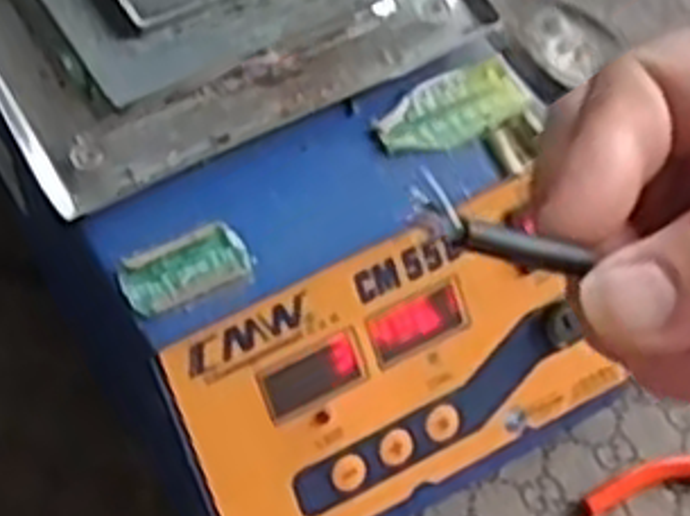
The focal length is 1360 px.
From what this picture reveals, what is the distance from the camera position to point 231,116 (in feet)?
1.259

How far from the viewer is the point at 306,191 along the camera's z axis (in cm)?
38.0

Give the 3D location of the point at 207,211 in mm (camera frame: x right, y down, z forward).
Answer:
(-38, -13, 373)

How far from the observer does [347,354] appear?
0.383 m

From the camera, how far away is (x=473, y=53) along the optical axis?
411 millimetres

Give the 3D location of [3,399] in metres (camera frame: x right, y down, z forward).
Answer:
(-0.109, 0.045, 0.429)

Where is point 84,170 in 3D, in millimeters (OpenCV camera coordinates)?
(-72, -24, 372)

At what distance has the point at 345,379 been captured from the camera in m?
0.384

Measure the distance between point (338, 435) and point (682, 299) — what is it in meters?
0.162

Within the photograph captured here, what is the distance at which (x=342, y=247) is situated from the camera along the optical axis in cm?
37.8

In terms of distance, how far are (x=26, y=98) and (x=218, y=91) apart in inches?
2.15

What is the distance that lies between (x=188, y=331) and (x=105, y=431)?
84 millimetres

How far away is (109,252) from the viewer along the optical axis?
36.2 centimetres

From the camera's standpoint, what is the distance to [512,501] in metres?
0.435

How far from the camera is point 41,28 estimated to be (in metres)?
0.397

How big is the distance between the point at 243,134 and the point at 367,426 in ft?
0.296
